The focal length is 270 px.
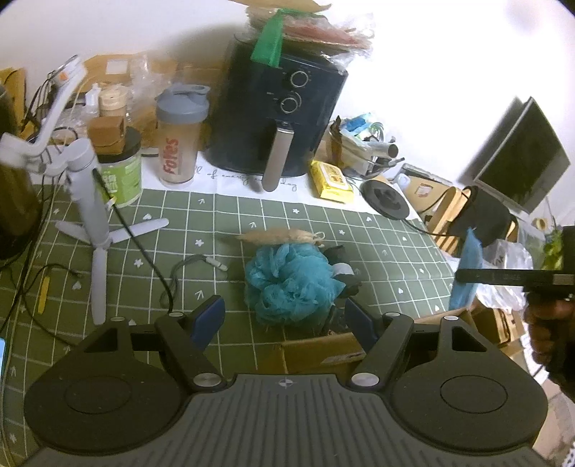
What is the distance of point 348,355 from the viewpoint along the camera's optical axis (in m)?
0.252

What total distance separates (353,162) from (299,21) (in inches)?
15.79

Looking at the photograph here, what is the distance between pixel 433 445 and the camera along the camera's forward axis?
0.116ft

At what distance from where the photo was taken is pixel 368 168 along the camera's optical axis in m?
0.659

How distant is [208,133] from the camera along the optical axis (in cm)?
53.8

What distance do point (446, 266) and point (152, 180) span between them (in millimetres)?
734

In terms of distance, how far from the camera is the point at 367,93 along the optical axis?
0.804 metres

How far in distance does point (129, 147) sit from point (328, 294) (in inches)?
14.75

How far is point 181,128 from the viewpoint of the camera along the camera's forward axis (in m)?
0.382

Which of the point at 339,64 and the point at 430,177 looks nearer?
the point at 339,64

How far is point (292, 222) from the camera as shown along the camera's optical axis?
530 mm

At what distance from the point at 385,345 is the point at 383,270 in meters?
0.482

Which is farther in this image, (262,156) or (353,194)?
(353,194)

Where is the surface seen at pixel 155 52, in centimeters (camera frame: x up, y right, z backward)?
(56.3, -39.1, -58.5)

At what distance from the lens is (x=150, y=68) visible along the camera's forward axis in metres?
0.531

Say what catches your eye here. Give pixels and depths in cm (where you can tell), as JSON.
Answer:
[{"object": "shaker bottle", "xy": [180, 137], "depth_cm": 39.7}, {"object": "cardboard box", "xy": [316, 352]}, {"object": "small white tripod", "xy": [97, 230], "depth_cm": 29.9}, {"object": "grey band", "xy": [343, 266]}, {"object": "yellow wipes packet", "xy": [331, 181], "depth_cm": 60.3}, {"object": "teal mesh bath sponge", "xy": [291, 284]}]

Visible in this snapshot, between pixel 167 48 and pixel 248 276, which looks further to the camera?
pixel 167 48

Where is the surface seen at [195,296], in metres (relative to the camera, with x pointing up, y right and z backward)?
(-0.082, -0.131, -0.365)
